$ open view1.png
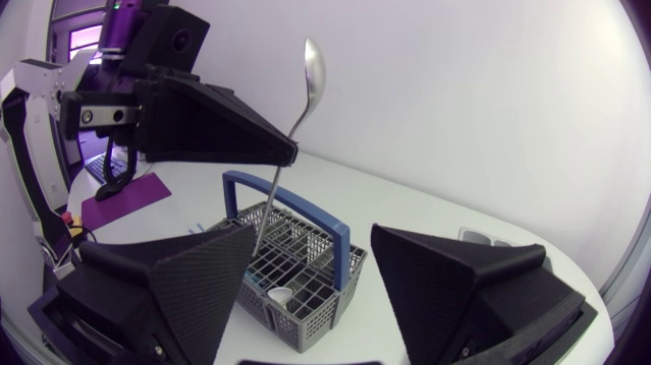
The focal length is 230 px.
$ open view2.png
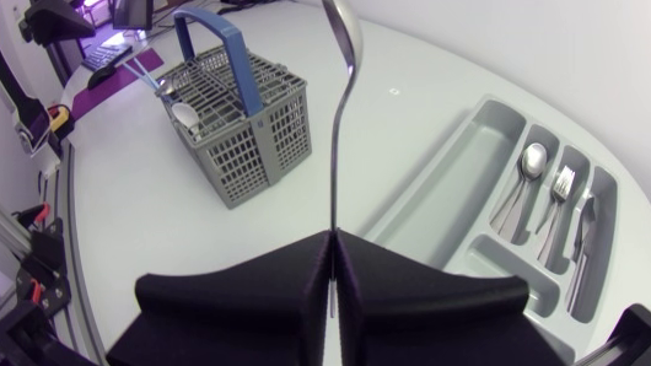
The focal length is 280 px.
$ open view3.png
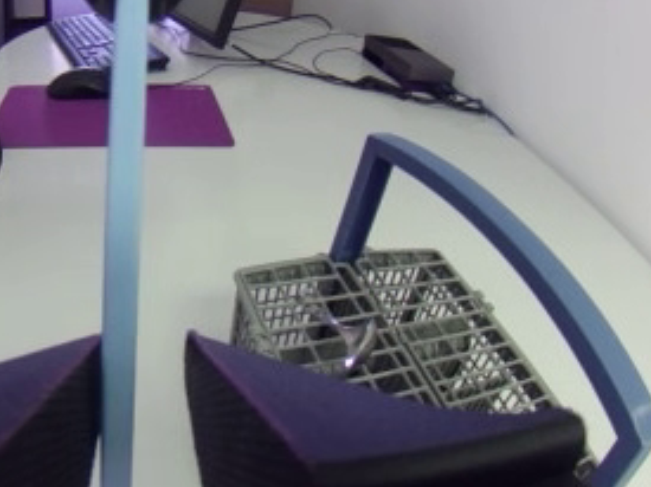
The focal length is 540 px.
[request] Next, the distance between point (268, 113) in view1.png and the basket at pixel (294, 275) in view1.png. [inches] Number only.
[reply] 35.6
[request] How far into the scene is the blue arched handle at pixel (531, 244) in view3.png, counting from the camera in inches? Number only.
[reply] 7.9
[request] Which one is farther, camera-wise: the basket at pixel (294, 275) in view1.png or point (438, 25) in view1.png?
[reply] point (438, 25) in view1.png
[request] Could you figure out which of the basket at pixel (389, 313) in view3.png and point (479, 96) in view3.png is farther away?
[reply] point (479, 96) in view3.png
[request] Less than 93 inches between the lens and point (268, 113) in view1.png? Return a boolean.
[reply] true
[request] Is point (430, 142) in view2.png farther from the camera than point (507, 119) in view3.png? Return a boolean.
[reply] false
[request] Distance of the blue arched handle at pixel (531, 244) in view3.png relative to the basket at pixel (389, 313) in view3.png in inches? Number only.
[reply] 4.7
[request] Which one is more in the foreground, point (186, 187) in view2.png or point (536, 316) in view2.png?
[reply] point (536, 316) in view2.png
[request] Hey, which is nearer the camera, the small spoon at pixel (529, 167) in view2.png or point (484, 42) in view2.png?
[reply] small spoon at pixel (529, 167) in view2.png
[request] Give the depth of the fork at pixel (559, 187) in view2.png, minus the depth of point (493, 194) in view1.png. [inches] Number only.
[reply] -11.2
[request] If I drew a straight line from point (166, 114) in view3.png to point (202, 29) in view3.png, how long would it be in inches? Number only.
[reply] 10.8
